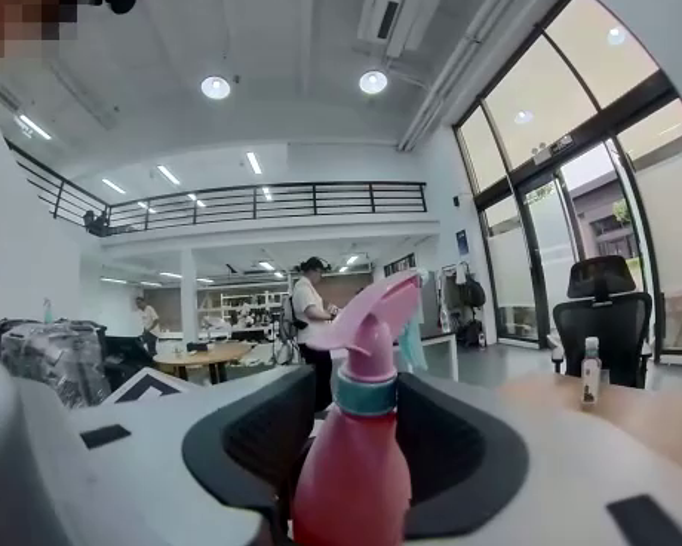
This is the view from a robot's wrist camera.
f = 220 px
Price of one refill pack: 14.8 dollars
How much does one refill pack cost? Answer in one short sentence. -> One refill pack costs 14.8 dollars.
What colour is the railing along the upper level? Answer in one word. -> Black
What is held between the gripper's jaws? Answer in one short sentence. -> The gripper is holding a spray bottle.
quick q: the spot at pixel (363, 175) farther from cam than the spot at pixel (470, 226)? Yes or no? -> Yes.
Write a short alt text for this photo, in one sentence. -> A robot gripper holds a bottle in a bright, high-ceilinged workspace with people in the background.
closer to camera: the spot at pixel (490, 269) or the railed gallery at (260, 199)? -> spot at pixel (490, 269)
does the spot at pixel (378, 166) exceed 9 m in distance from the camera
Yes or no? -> No.
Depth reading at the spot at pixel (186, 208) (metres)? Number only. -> 4.08
